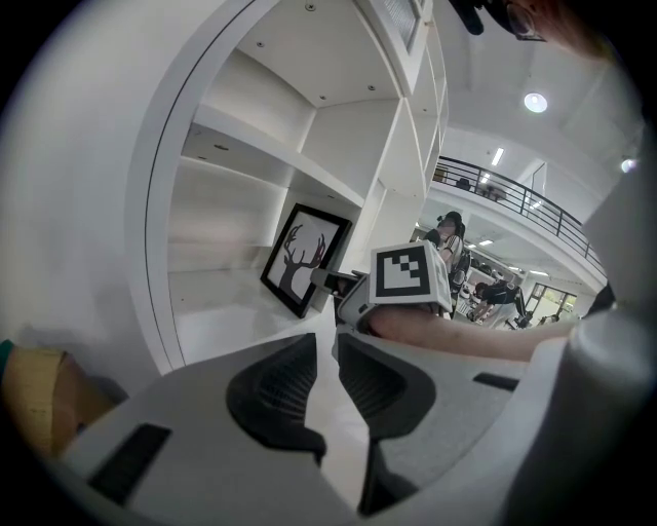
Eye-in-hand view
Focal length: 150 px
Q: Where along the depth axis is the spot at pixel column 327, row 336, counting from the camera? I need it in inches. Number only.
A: 11.2
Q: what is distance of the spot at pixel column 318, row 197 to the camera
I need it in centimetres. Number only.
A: 31.8
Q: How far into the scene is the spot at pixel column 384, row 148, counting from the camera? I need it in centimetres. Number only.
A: 23.5
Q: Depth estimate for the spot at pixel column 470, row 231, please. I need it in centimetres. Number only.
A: 322.4
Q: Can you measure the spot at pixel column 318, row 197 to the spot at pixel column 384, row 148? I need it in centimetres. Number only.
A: 16.2
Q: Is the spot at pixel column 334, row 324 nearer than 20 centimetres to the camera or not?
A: No.
